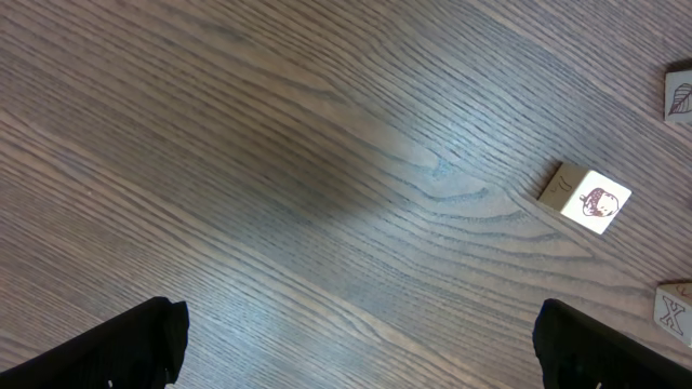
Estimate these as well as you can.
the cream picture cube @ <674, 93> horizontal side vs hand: right
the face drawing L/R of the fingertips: right
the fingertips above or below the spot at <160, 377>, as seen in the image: above
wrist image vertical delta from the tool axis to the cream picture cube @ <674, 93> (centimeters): up by 3.4
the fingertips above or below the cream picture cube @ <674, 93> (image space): below
